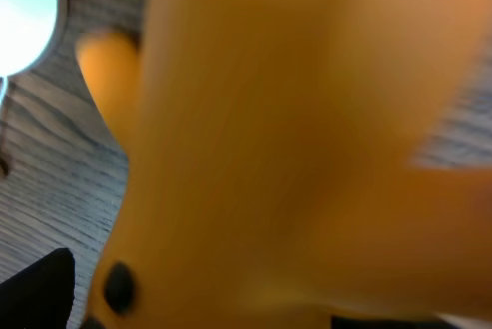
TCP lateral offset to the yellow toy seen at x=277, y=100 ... 2.5 cm to the right.
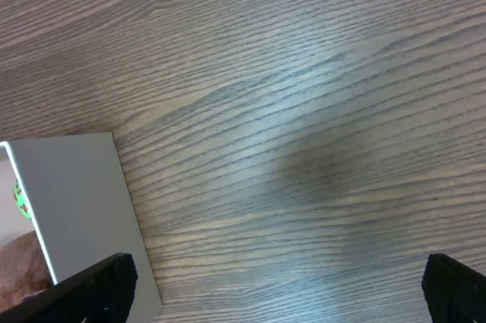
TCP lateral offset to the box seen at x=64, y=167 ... 15.8 cm to the left.
